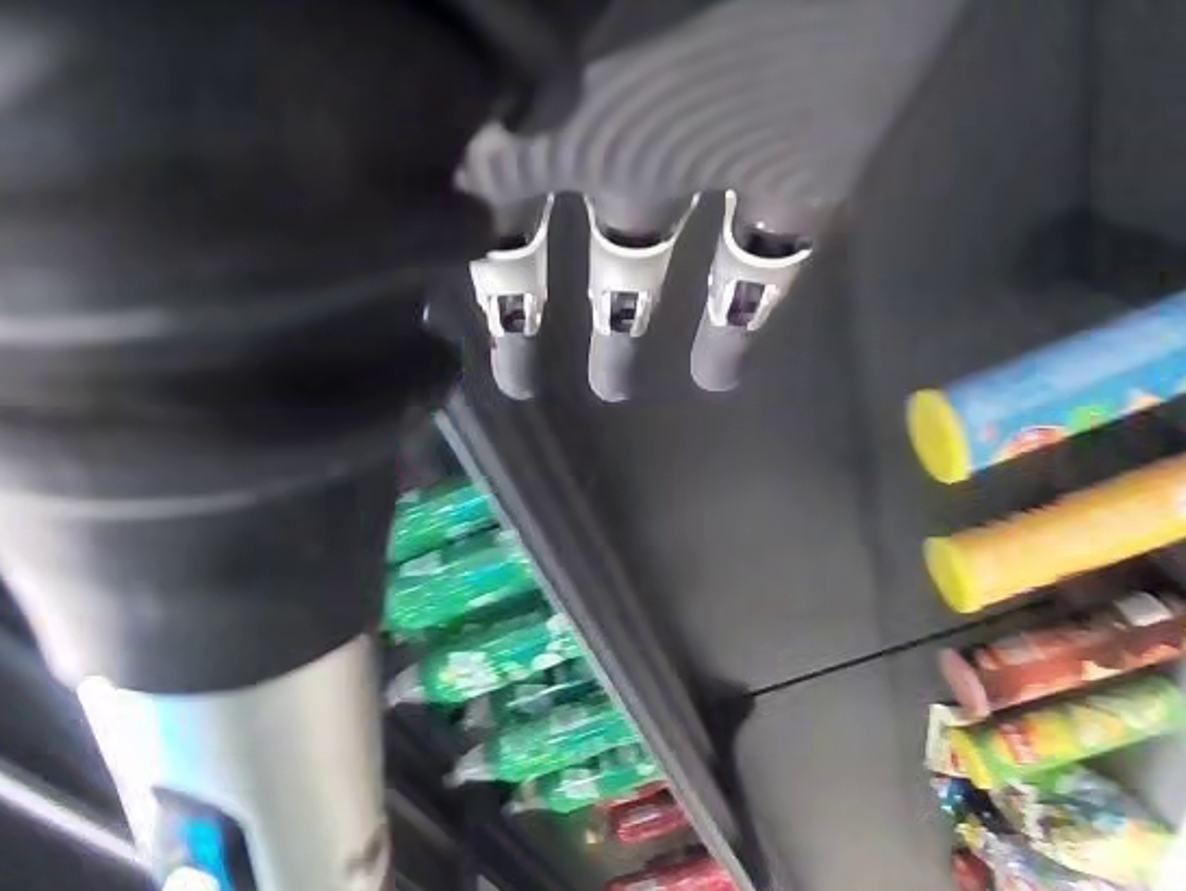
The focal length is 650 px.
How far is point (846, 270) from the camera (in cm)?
45.5
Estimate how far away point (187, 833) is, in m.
0.07
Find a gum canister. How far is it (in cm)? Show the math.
Pixel: (1158, 353)
Edge pixels: (1062, 340), (1095, 427)
Apparent span = sqrt((1095 - 1062)^2 + (427 - 340)^2) = 93 px
True span ≈ 4.7 cm
Depth = focal length * true span / apparent span = 650 * 4.7 / 93 = 32.8 cm
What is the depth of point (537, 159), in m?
0.08
